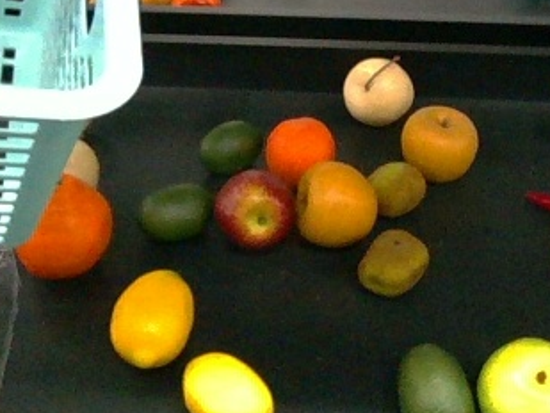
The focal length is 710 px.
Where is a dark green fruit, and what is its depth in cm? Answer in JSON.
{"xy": [436, 397], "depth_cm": 52.4}
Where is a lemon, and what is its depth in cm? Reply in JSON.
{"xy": [226, 397], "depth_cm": 53.0}
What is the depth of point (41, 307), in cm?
65.4
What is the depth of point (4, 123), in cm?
35.2
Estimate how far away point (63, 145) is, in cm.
36.2
